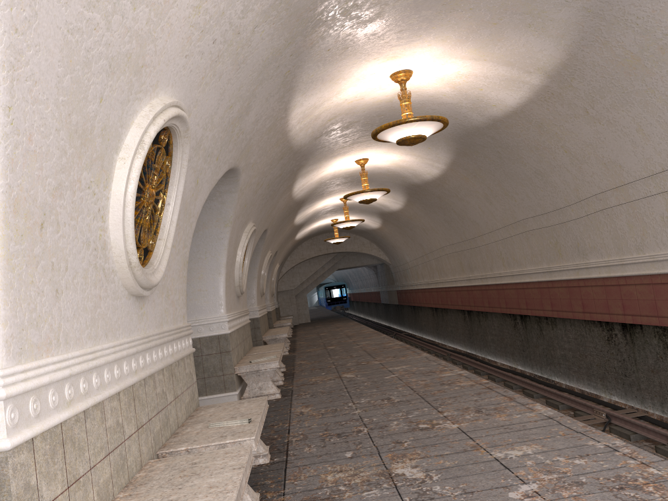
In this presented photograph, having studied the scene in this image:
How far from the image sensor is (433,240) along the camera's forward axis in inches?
702

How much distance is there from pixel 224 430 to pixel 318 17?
3473 millimetres

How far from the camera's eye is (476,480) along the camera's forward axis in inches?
148

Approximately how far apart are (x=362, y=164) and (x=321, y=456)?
27.4 feet

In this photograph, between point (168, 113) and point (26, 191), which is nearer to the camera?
point (26, 191)

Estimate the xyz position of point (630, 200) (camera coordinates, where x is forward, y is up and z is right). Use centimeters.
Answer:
(765, 65, 389)

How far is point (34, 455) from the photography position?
81.6 inches

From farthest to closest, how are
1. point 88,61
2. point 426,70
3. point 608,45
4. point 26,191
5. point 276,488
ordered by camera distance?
point 426,70, point 608,45, point 276,488, point 88,61, point 26,191

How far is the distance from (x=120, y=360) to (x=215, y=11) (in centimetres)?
212

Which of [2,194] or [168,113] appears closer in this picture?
[2,194]

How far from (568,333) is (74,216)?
31.7 ft

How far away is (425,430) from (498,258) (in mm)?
8588

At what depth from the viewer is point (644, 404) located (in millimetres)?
8373

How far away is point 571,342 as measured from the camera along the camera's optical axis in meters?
10.4

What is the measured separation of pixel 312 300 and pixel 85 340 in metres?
61.9

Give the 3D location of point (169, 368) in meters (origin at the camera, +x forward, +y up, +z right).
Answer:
(4.24, -0.85, -1.20)

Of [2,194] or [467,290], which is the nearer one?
[2,194]

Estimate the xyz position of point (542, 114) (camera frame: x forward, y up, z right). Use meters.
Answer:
(7.97, 1.86, 2.84)

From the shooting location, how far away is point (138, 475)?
3124 millimetres

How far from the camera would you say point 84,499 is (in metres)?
2.44

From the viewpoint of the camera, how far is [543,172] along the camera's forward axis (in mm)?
9335

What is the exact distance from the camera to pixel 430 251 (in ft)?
62.0

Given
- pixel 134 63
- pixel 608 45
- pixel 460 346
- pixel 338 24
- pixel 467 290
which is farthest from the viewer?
pixel 460 346
